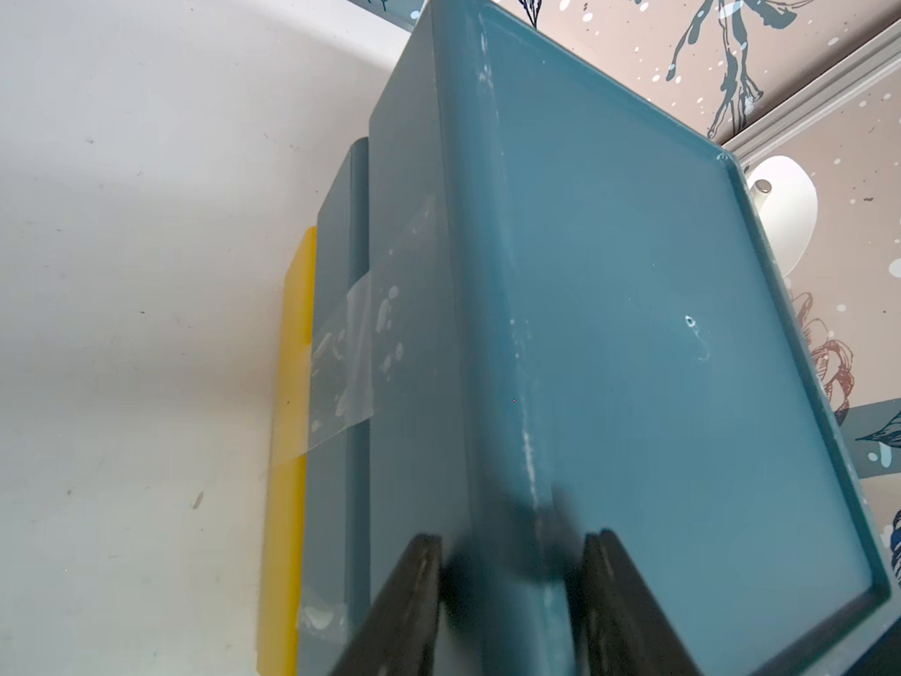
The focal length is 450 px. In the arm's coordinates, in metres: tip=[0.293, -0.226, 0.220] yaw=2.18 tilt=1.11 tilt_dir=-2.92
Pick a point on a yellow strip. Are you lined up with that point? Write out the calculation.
Yellow strip: pixel (277, 598)
Going straight down, the gripper lands at: (514, 548)
Gap right in the picture: about -0.006 m
Gap up in the picture: about -0.017 m
Picture right, in the arm's axes = (cos(yaw), sin(yaw)) = (cos(2.18), sin(2.18)) = (-0.572, 0.820)
Picture up, in the arm's axes = (-sin(yaw), cos(yaw)) = (-0.820, -0.572)
Move = gap right * picture right + gap up * picture up = -0.006 * (-0.572, 0.820) + (-0.017) * (-0.820, -0.572) = (0.017, 0.005) m
Target = tip + move = (0.293, -0.226) + (0.017, 0.005) = (0.310, -0.221) m
Length of the move = sqrt(0.017^2 + 0.005^2) = 0.018 m
Lined up (within 0.02 m)? 0.018 < 0.02, so yes
